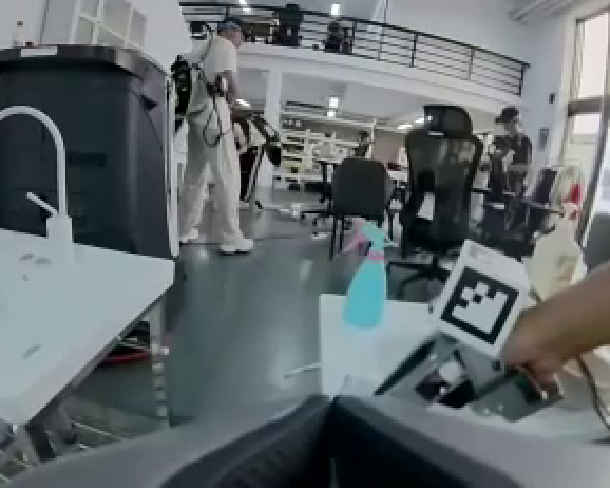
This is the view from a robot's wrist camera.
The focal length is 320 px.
Looking through the camera, the surface at (326, 233) is about 3.28 m away.
The segment joining the surface at (34, 239) and the surface at (446, 125) has a length of 1.92 m.
In camera coordinates, the surface at (45, 353) has a depth of 0.37 m.
Along the optical axis, the surface at (541, 39) is offset behind the surface at (446, 125) by 2.85 m.
Of the surface at (34, 239) and the surface at (355, 172), the more remote from the camera is the surface at (355, 172).
